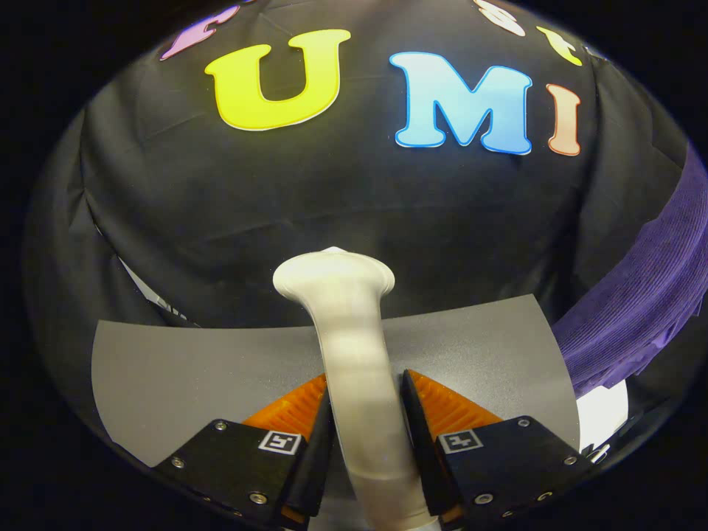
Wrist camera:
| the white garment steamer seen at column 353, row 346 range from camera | 5.2 in |
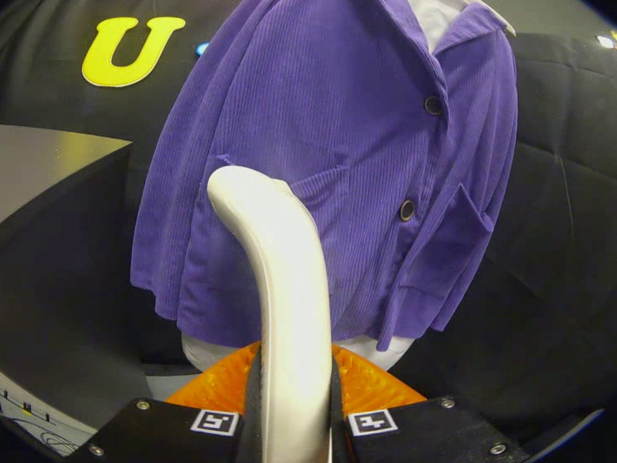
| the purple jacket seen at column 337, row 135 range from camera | 9.3 in |
